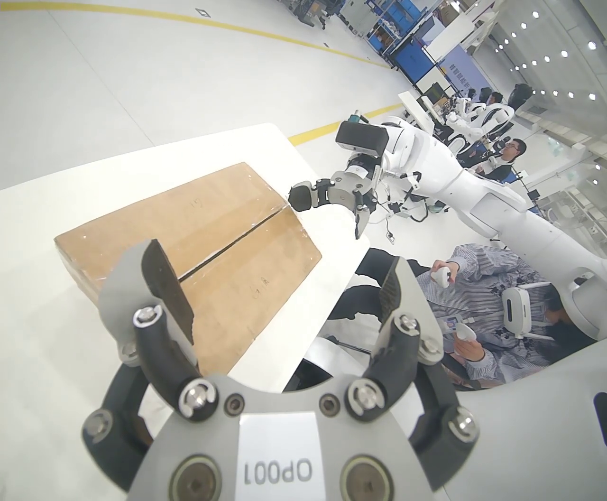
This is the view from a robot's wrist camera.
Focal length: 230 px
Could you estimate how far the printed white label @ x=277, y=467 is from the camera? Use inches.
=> 1.9 in
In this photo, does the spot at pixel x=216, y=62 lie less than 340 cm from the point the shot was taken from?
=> yes
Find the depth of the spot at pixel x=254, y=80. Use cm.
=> 212.4 cm
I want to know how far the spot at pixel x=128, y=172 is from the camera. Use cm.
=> 46.2 cm
